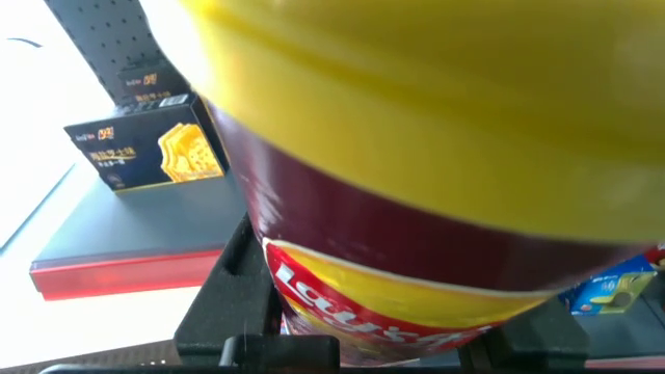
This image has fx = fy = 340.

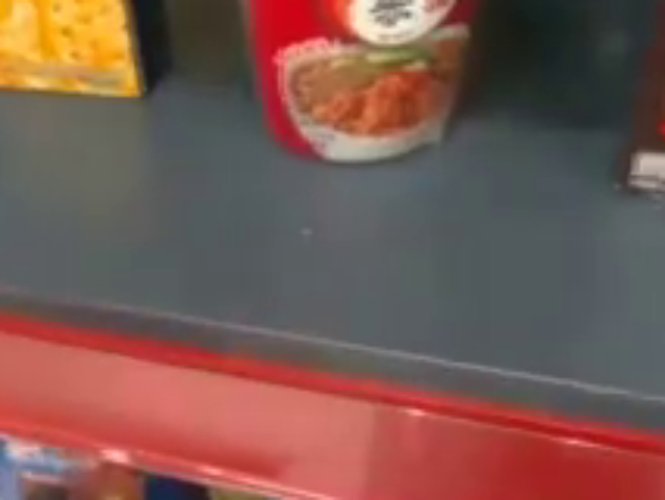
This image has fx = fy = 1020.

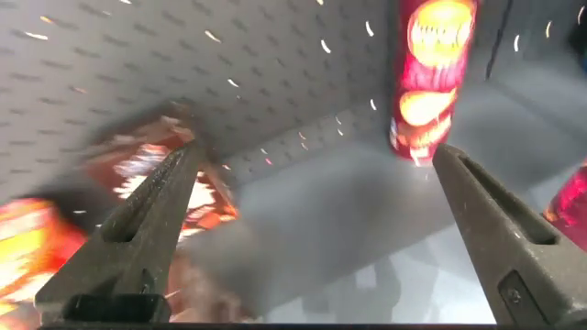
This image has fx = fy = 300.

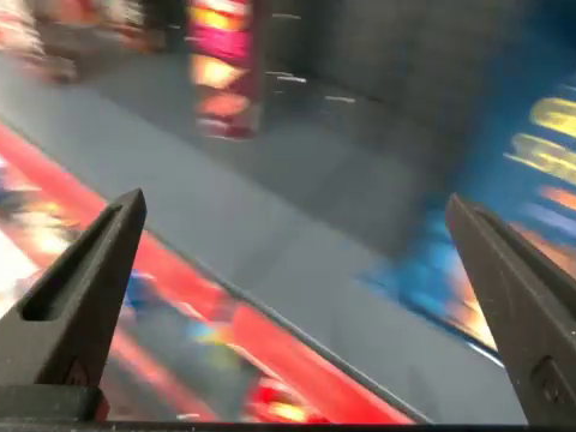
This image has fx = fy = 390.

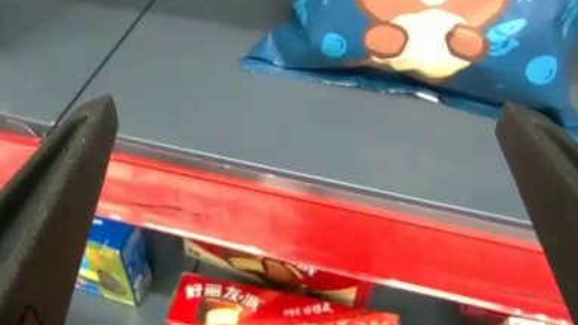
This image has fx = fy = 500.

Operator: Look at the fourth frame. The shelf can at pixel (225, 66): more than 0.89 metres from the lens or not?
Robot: no
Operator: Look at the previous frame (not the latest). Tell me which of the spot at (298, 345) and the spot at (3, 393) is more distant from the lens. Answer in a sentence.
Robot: I think the spot at (298, 345).
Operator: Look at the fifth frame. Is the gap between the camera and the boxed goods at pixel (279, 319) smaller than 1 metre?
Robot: yes
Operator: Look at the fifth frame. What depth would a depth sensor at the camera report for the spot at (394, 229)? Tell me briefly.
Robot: Roughly 0.266 metres from the viewpoint.
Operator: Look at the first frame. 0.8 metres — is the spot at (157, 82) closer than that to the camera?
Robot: yes
